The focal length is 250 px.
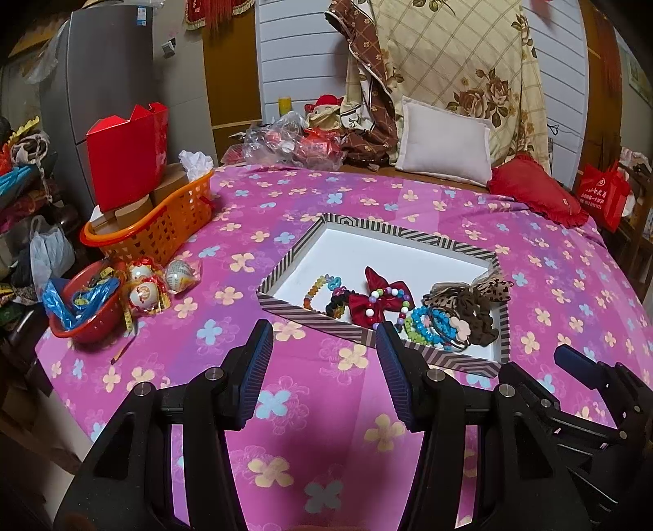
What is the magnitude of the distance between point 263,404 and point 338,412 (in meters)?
0.08

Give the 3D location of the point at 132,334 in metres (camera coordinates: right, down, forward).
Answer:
(-0.295, 0.104, 0.298)

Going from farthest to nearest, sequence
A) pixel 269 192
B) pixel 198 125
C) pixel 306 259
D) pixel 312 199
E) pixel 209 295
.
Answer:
1. pixel 198 125
2. pixel 269 192
3. pixel 312 199
4. pixel 306 259
5. pixel 209 295

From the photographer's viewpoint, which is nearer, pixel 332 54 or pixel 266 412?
pixel 266 412

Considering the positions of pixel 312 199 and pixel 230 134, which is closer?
pixel 312 199

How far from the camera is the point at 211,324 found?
0.32 metres

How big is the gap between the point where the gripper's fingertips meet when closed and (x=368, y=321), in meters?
0.16

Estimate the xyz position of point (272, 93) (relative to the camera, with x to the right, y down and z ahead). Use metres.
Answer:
(-0.257, -0.875, 1.033)

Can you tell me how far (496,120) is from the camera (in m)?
0.78

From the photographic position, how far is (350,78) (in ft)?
2.78

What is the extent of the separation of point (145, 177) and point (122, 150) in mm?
79

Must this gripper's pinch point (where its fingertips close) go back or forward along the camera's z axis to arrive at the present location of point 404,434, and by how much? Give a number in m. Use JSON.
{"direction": "forward", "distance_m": 0.073}

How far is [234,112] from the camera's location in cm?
111.6

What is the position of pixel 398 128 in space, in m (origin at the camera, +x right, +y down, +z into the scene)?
(0.316, -0.580, 0.909)

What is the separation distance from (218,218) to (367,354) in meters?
0.46

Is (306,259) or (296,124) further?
(296,124)

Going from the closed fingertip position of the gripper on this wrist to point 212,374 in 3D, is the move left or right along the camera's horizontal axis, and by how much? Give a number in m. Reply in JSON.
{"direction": "left", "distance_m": 0.038}

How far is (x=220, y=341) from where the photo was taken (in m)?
0.30

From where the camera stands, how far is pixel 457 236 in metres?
0.47

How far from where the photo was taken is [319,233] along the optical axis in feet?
1.51

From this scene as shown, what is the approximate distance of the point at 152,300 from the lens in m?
0.32

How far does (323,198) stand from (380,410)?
48.6 centimetres

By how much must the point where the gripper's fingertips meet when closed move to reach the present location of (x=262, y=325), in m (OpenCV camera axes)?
(-0.028, -0.008, -0.019)

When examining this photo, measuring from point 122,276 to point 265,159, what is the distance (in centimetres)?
65.2

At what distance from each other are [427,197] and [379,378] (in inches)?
19.95

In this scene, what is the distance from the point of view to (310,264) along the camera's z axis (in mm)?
409

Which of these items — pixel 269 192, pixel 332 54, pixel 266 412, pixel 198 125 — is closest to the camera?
pixel 266 412
